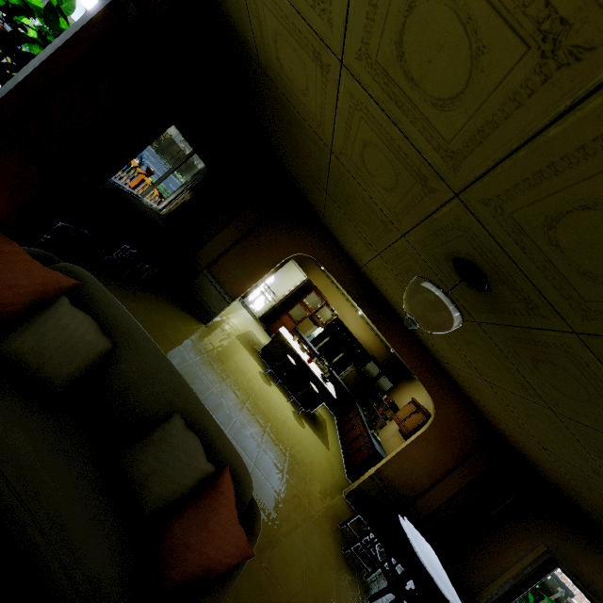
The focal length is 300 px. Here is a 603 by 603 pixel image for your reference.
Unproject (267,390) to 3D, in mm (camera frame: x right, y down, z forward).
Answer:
(-680, 1760, 5961)

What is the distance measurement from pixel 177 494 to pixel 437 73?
7.33ft

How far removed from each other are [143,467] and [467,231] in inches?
87.2

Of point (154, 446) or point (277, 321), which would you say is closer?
point (154, 446)

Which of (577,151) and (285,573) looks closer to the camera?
(577,151)

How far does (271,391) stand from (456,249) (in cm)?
493

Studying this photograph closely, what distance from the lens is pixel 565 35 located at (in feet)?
2.72

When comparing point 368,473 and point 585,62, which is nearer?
point 585,62

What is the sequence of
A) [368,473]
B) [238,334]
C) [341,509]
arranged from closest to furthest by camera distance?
[341,509]
[368,473]
[238,334]

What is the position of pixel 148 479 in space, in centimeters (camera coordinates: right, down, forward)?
(-75, 87, 147)

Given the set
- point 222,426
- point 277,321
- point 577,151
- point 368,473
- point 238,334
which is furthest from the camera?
point 277,321

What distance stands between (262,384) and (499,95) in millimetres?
5625

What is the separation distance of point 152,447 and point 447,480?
18.5ft

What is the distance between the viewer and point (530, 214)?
4.44 ft

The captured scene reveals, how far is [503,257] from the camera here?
1.73 meters

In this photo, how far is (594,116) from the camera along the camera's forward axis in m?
0.90

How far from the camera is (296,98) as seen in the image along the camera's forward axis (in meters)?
2.56

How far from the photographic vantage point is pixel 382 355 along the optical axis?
10.4 meters

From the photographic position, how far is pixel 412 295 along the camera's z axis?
2.10 m

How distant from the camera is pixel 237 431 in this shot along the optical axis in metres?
3.87

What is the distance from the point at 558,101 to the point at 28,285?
2.29m

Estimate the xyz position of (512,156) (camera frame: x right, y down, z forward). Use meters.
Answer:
(0.86, -0.59, 1.23)

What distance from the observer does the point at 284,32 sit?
201cm
